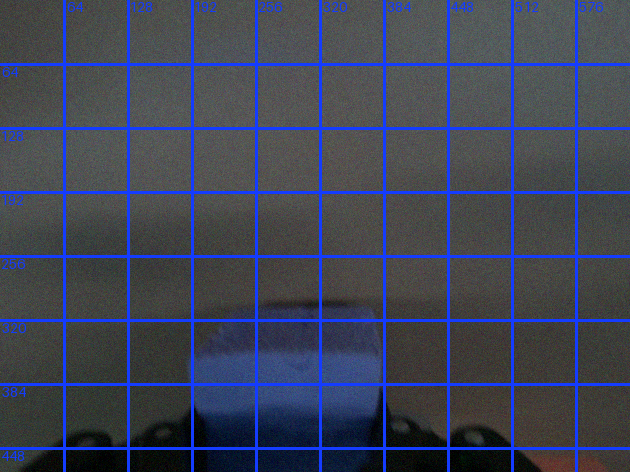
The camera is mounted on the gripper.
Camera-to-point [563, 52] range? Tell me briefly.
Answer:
Somewhere near 0.156 m.
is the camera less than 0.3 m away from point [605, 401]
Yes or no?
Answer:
yes
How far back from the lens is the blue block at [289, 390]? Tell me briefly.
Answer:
The camera is 0.110 m from the blue block at [289, 390].
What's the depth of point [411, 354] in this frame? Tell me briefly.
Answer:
0.192 m or so.
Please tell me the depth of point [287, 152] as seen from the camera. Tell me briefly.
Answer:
Looks like 0.174 m.
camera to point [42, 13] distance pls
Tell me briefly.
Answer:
Approximately 0.169 m.
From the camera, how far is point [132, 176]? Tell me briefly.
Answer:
Approximately 0.182 m.
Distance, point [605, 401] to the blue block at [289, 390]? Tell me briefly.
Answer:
About 0.173 m.
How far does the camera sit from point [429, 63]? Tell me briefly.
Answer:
Approximately 0.161 m.
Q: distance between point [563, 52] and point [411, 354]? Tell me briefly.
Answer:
About 0.144 m apart.
